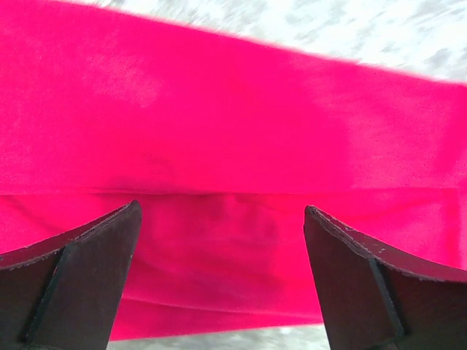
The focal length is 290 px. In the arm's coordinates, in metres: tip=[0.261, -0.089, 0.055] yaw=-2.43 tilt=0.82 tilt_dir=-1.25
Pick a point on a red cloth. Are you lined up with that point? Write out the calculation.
Red cloth: pixel (224, 131)
Spot straight below the gripper: (201, 196)
Error right in the image ≈ 0.016 m
Error up in the image ≈ 0.042 m
Image right, in the arm's axes = (cos(yaw), sin(yaw)) = (cos(-2.43), sin(-2.43)) = (-0.757, -0.653)
Image up, in the arm's axes = (-sin(yaw), cos(yaw)) = (0.653, -0.757)
Move = error right × image right + error up × image up = 0.016 × (-0.757, -0.653) + 0.042 × (0.653, -0.757) = (0.015, -0.042) m
Target = tip + move = (0.261, -0.089) + (0.015, -0.042) = (0.276, -0.131) m
Distance to move = √(0.015² + (-0.042)²) = 0.045 m
Lined up (within 0.02 m)? 0.045 ≥ 0.02, so no
